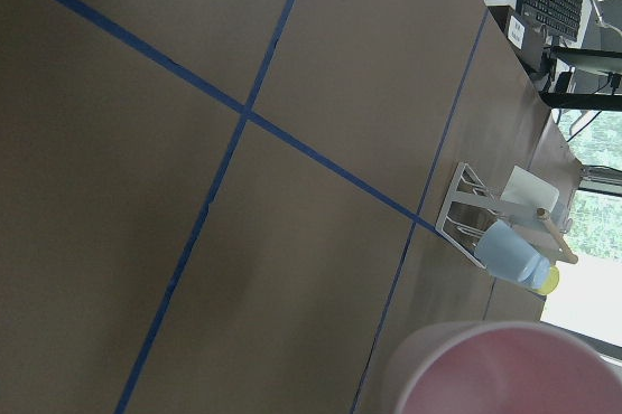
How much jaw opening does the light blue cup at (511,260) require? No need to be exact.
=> 8 centimetres
